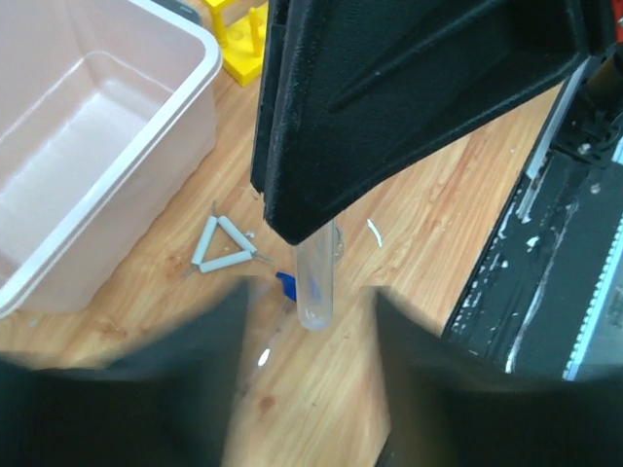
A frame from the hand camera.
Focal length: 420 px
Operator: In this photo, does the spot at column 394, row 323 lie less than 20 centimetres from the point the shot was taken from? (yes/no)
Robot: Yes.
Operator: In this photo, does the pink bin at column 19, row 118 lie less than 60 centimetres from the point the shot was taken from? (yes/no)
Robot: Yes.
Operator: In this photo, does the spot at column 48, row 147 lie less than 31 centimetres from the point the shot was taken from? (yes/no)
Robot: No.
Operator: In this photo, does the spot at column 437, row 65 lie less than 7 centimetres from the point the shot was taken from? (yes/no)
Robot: No.
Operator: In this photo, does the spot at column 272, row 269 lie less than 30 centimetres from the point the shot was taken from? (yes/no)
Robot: No.
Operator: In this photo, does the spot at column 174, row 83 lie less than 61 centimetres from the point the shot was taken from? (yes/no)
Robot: Yes.
